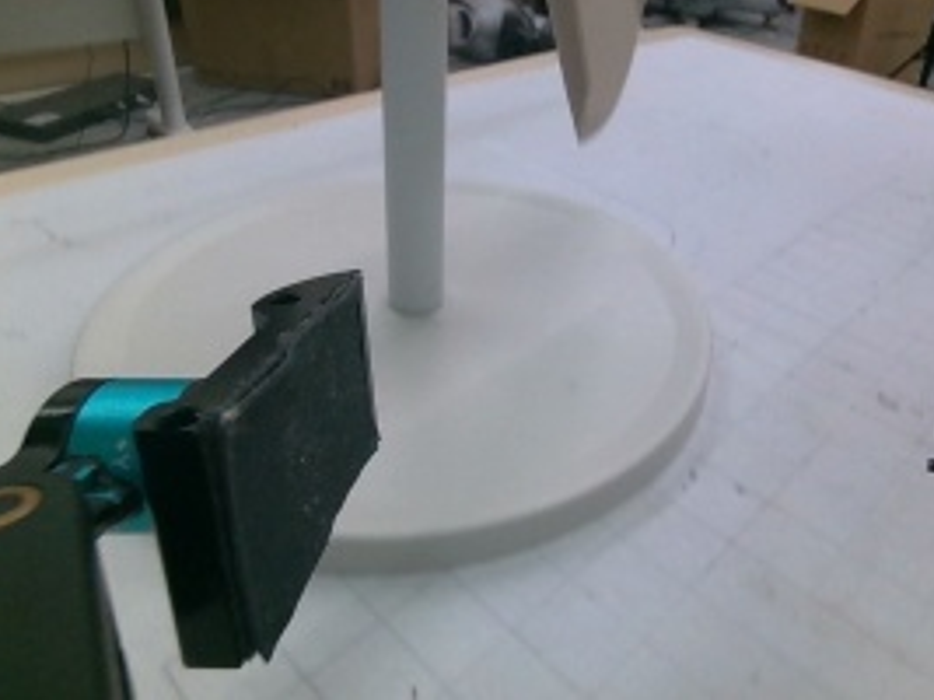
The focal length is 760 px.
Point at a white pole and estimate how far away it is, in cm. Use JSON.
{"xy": [421, 169], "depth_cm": 23.8}
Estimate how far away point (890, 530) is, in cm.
21.3
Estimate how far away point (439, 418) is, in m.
0.22
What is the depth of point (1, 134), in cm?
189.2
